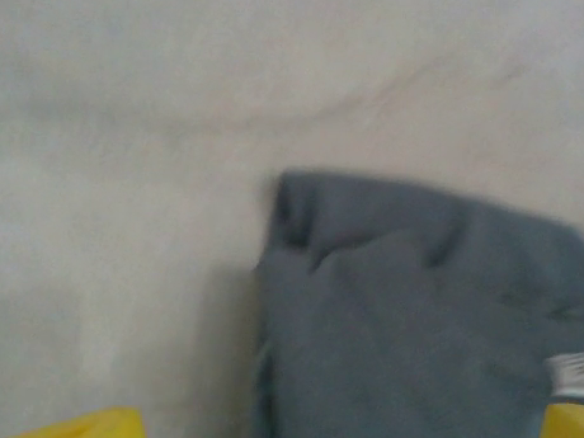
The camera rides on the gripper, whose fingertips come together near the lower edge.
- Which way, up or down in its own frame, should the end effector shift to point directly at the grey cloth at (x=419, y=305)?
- Down.
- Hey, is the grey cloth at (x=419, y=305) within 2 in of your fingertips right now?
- No.
